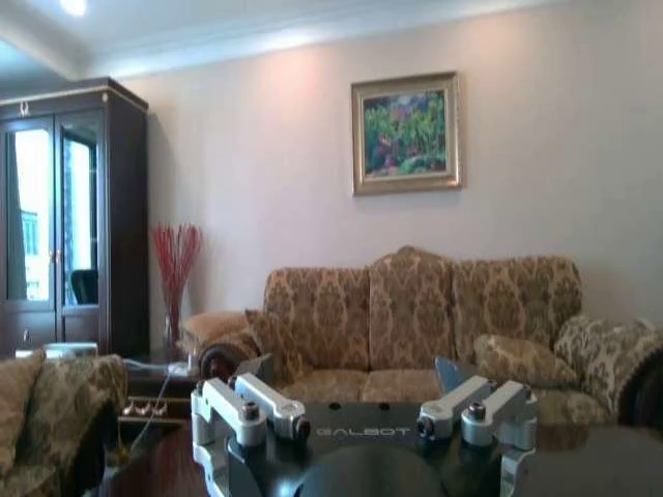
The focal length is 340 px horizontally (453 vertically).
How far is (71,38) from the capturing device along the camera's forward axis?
2.886 m

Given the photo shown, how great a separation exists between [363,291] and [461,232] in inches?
32.70

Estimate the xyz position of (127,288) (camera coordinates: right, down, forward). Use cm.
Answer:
(-167.2, 19.6, 272.1)

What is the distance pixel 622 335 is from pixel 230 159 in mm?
2719

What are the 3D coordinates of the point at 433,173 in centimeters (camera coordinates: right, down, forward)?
(76.0, -47.3, 256.8)

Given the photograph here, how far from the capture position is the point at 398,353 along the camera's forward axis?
217.5 cm

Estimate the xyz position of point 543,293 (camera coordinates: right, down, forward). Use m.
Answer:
(1.302, 0.174, 2.079)

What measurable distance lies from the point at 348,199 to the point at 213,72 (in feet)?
4.756

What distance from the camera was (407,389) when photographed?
1695 millimetres

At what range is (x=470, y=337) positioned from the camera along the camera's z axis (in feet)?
6.949

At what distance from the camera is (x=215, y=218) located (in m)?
2.869

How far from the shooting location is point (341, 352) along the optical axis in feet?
7.371

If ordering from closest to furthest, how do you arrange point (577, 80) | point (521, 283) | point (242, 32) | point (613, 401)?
point (613, 401), point (521, 283), point (577, 80), point (242, 32)

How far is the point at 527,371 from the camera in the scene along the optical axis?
1651mm

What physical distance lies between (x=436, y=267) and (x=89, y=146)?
8.898 feet

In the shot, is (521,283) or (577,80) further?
(577,80)

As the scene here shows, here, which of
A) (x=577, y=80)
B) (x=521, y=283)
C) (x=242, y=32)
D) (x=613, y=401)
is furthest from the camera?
(x=242, y=32)

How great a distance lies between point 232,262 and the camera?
2.832 metres

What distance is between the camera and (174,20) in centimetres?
273.4

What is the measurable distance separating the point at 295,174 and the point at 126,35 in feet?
5.696

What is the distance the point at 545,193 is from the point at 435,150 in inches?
31.63

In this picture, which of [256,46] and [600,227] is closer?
[600,227]

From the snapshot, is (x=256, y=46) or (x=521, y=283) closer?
(x=521, y=283)
